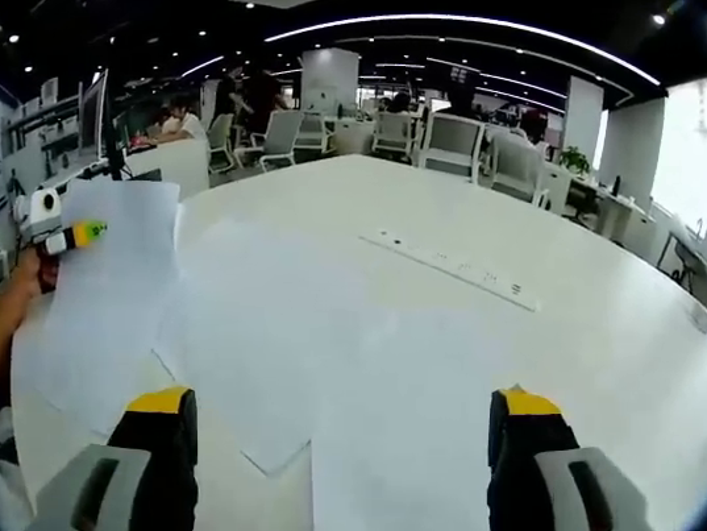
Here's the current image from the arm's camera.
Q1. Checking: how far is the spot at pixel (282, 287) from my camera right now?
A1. About 32.2cm

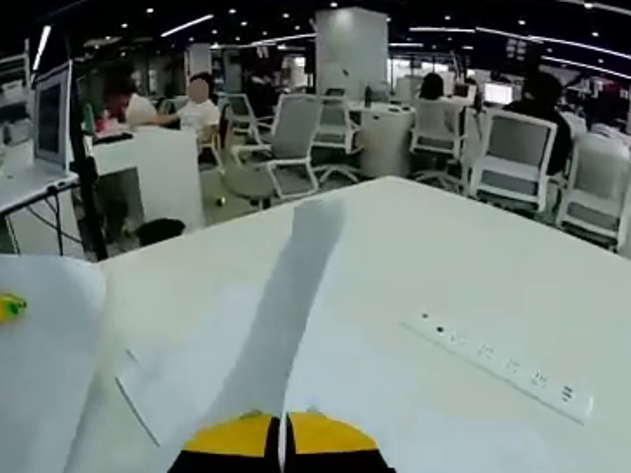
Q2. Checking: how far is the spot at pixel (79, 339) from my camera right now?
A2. About 32.4cm

